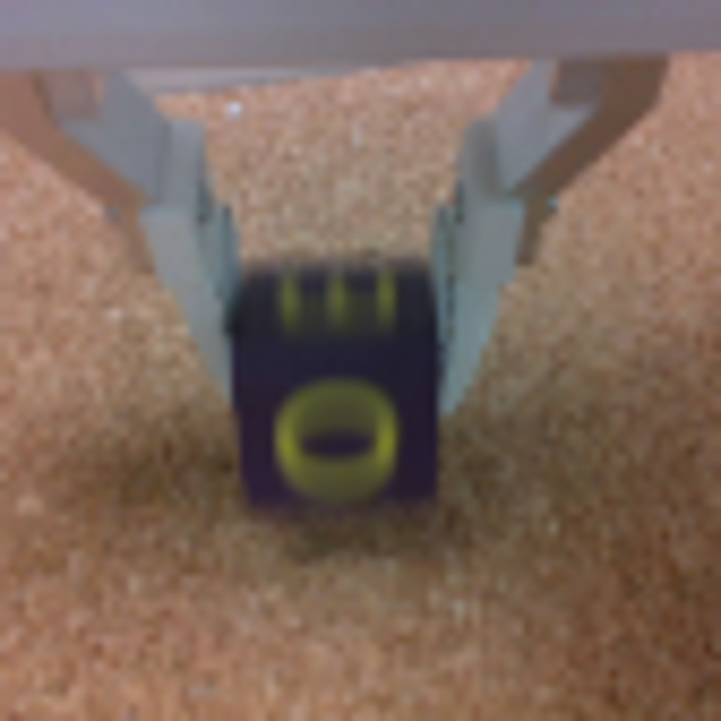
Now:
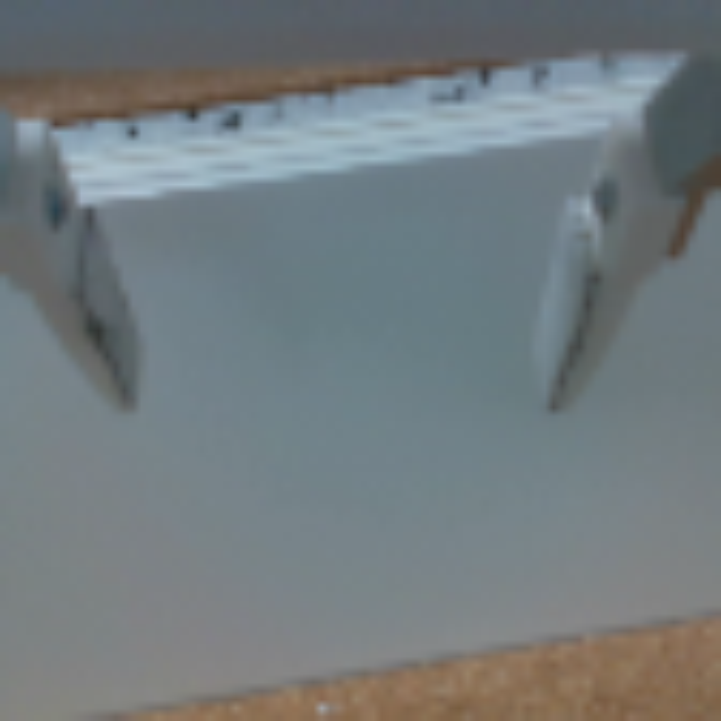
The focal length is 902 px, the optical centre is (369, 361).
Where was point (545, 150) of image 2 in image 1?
out of view
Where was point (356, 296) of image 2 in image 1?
out of view
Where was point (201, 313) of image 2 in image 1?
out of view
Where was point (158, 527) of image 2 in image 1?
out of view
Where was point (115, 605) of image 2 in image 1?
out of view
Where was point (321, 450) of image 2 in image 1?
out of view
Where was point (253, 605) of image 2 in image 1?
out of view
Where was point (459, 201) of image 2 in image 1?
out of view
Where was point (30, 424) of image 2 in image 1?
out of view
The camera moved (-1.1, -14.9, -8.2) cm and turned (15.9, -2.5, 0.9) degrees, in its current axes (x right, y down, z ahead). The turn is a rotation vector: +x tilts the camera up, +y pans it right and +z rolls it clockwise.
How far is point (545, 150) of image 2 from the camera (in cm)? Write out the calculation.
Match in image 1: out of view, so can't triangulate
Depth by eye ≈ 30.4 cm
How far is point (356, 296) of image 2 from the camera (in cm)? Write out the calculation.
Match in image 1: out of view, so can't triangulate
Depth by eye ≈ 32.1 cm
